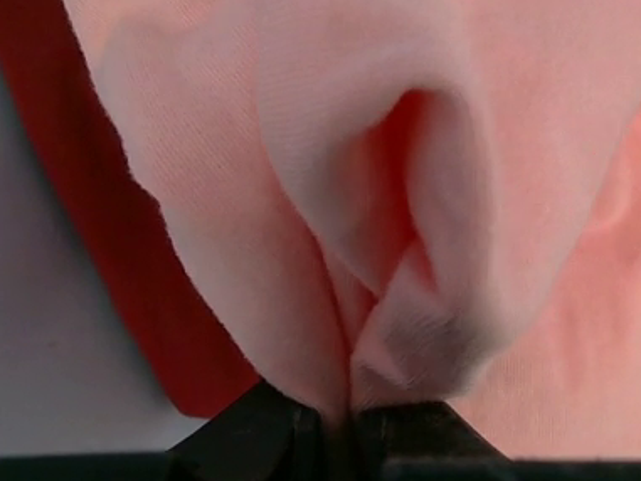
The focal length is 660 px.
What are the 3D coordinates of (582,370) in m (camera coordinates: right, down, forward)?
(0.065, 0.032, 0.156)

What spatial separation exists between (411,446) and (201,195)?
49 millimetres

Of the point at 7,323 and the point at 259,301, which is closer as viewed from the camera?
the point at 259,301

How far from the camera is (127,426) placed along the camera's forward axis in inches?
8.73

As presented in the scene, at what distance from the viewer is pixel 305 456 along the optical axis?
7.9 cm

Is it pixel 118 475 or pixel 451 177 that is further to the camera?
pixel 451 177

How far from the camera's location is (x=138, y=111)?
0.338ft

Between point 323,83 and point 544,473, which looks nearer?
point 544,473

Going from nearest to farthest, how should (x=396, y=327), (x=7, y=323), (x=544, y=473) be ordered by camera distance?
(x=544, y=473)
(x=396, y=327)
(x=7, y=323)

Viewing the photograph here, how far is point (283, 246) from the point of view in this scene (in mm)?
101

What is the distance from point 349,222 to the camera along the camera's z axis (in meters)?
0.10

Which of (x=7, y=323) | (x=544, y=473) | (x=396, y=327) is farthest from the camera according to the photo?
(x=7, y=323)

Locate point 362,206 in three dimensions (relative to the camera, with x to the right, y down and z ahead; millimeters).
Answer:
(6, -5, 97)

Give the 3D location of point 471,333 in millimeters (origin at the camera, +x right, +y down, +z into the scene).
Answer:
(21, 13, 90)

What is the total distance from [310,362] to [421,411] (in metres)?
0.02

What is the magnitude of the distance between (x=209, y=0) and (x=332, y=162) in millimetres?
36

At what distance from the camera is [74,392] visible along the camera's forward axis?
210mm

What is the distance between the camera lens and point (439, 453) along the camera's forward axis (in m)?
0.07

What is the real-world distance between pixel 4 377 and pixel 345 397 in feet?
0.44

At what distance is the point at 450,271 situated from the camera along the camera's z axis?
0.09 m

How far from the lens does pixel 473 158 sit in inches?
3.66

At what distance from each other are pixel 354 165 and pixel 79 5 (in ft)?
0.17

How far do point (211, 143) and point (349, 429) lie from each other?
0.157 ft
